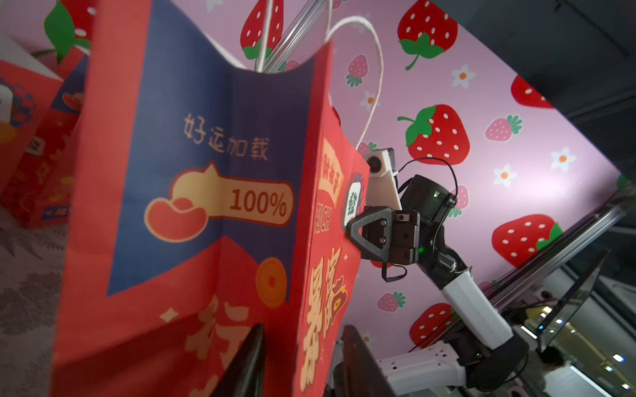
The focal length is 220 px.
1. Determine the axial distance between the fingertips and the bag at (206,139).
2.5 cm along the approach axis.
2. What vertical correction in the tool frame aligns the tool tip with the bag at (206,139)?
Just 7.1 cm up.
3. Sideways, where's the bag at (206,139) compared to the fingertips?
My estimate is 4.0 cm left.
